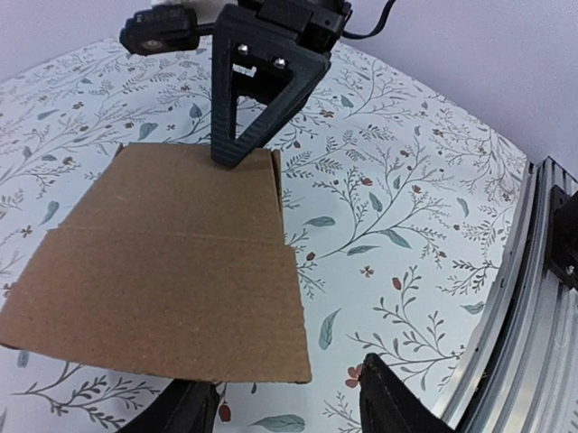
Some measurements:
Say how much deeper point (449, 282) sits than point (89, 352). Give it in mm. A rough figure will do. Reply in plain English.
Roughly 162 mm.

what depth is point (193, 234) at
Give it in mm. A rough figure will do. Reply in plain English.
Roughly 115 mm.

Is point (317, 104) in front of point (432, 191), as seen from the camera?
No

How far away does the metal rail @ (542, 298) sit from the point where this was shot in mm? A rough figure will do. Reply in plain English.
230 mm from the camera.

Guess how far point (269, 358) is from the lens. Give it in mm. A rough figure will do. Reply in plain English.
The camera is 76 mm from point (269, 358).

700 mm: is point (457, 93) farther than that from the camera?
No

